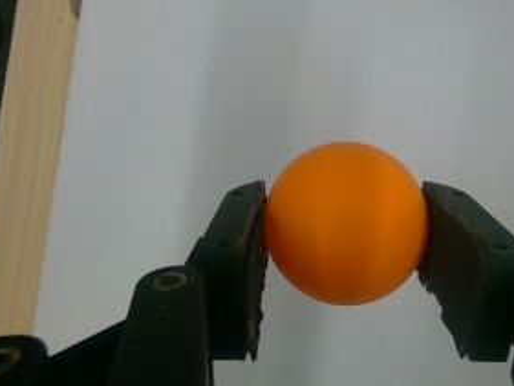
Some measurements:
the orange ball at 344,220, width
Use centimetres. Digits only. 3.5
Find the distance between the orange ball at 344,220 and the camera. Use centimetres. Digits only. 7.8
